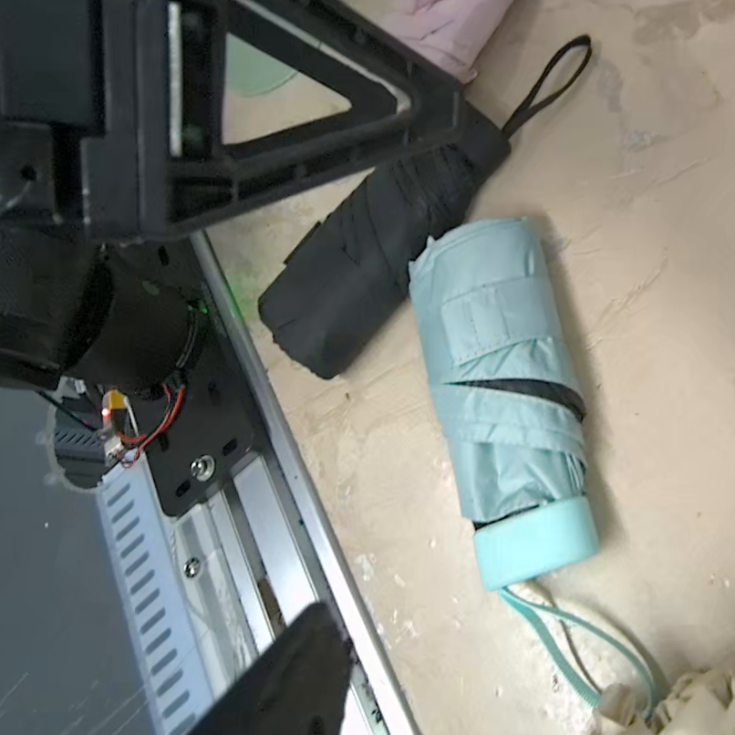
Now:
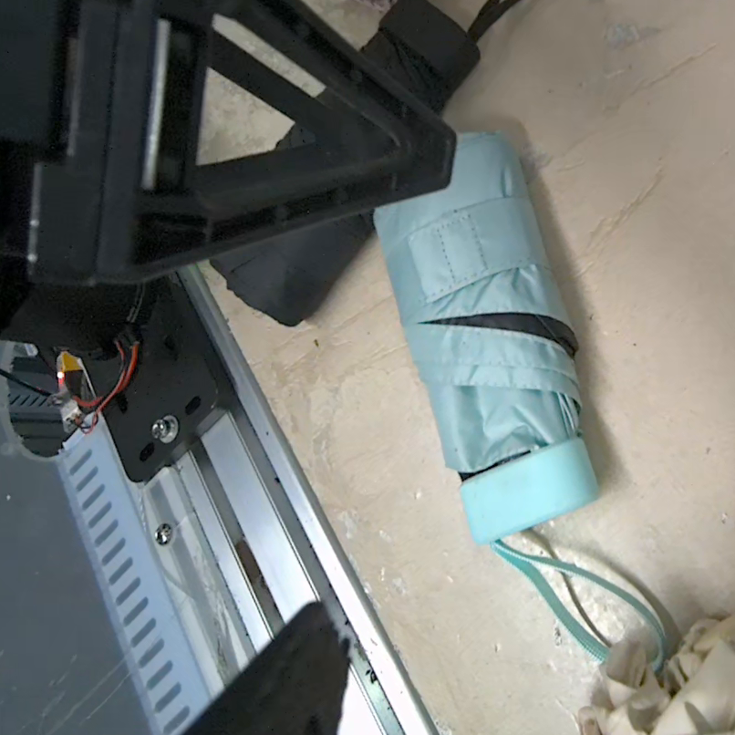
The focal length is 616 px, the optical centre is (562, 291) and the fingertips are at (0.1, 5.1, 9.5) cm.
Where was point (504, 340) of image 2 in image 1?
[521, 403]
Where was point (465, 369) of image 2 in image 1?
[484, 427]
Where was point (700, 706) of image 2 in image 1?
out of view
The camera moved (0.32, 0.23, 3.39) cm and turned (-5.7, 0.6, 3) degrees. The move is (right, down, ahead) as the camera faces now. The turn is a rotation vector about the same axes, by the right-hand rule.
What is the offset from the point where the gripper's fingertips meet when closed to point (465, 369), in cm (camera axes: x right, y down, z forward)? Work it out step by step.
Match in image 1: (484, 427)
Lens distortion: small
With the camera's turn undone = (484, 427) rotated by (5.7, -0.6, -3) degrees = (484, 368)
Parallax in x = 484 - 465 = 19 px
Pixels from centre = 484 - 562 = -78 px
Depth = (focal length * move right - pixels from centre * move ahead) / parallax = (616 * 0.32 - (-78) * 3.39) / 19 = (197.12 - (-264.42)) / 19 = 461.54 / 19 = 24.3 cm
Right of the camera ≈ -3.8 cm
Down from the camera ≈ 2.9 cm
Offset = (right, down, depth) - fingertips = (-3.8, 2.9, 24.3) - (0.1, 5.1, 9.5) = (-3.9, -2.2, 14.8) cm
Between the fingers? no
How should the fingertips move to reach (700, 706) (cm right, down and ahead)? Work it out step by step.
Match in image 1: out of view, so can't triangulate
Depth by eye ≈ 17.4 cm
Right of the camera ≈ 3.9 cm
Down from the camera ≈ 10.9 cm
Offset = (right, down, depth) - fingertips = (3.9, 10.9, 17.4) - (0.1, 5.1, 9.5) = (3.8, 5.8, 7.9) cm
Between the fingers? no
